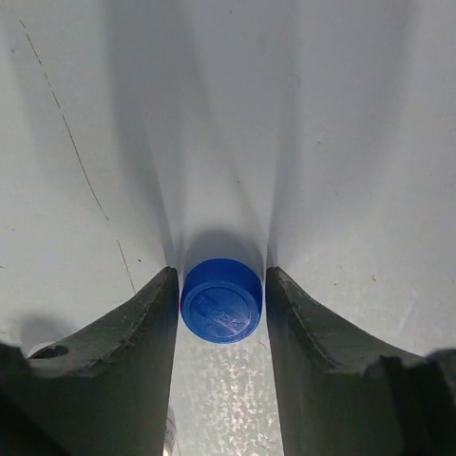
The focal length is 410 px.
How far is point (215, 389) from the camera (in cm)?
17.6
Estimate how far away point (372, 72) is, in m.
0.119
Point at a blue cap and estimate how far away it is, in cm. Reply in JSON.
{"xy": [220, 298], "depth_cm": 13.7}
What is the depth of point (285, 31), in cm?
11.7
